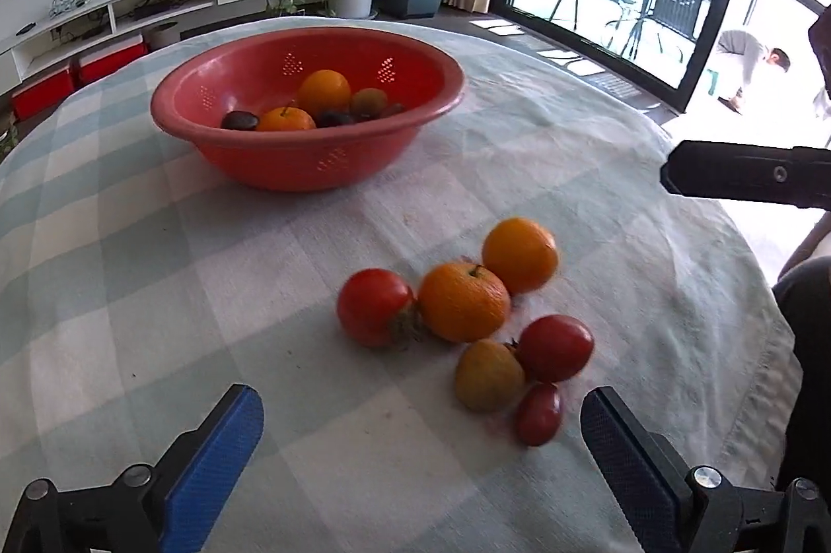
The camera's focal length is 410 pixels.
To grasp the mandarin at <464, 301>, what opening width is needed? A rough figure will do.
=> 4 centimetres, roughly.
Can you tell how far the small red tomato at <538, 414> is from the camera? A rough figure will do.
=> Estimated at 14 centimetres.
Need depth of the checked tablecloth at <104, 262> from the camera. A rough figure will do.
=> About 18 centimetres from the camera.
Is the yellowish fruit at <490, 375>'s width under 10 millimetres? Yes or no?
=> No
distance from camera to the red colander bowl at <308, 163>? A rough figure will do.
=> Roughly 19 centimetres.
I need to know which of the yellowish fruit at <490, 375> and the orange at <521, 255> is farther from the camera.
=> The orange is further.
